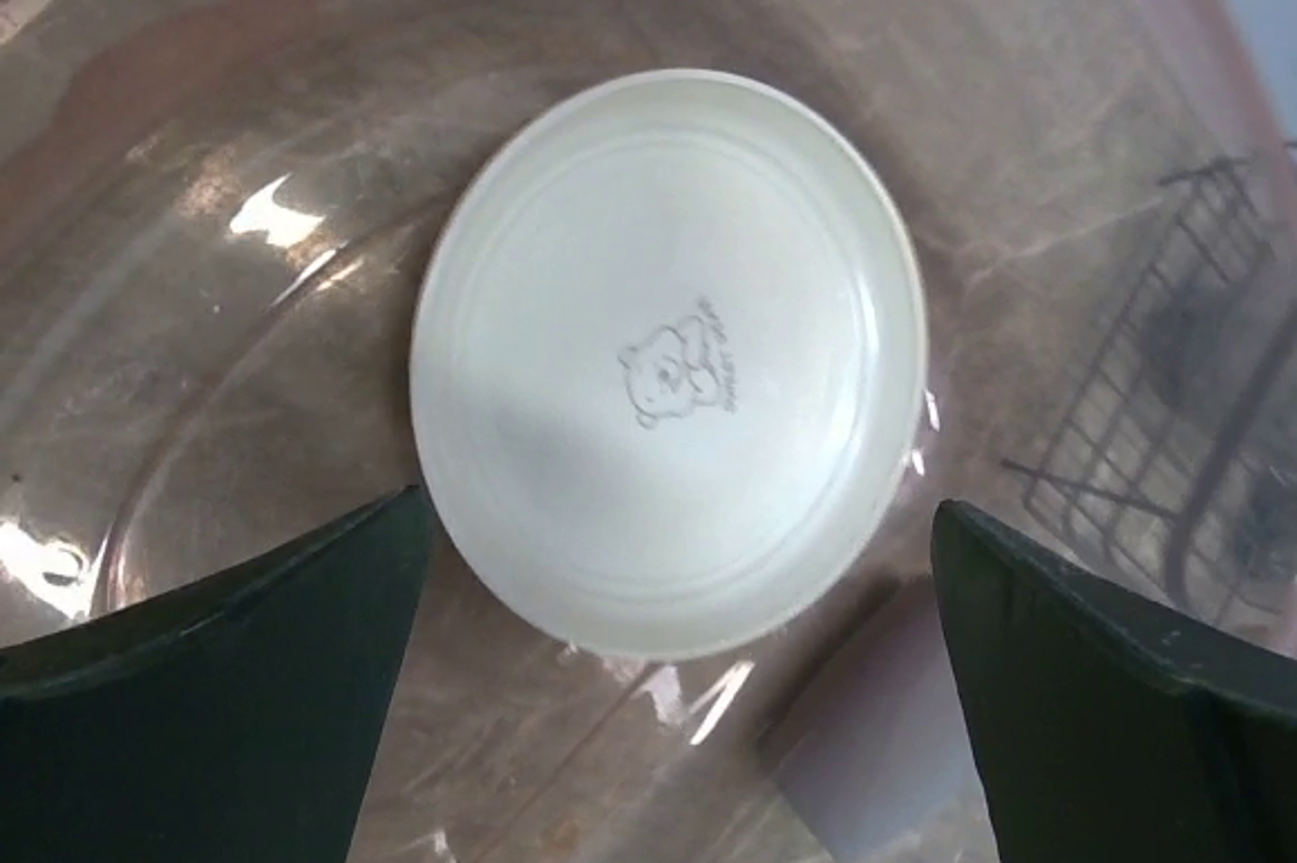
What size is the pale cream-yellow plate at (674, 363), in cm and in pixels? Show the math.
Actual size ≈ 19.9 cm
Edges: (669, 70), (669, 658)
Apparent size = 658 − 70 = 588 px
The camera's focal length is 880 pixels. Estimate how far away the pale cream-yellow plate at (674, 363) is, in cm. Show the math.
Distance = focal length × actual size / apparent size = 880 × 19.9 / 588 = 29.8 cm
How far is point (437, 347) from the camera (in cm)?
27.1
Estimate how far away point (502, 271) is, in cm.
28.0
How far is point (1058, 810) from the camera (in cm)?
9.5
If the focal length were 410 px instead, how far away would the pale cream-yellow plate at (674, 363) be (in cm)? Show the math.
Distance = focal length × actual size / apparent size = 410 × 19.9 / 588 = 13.9 cm
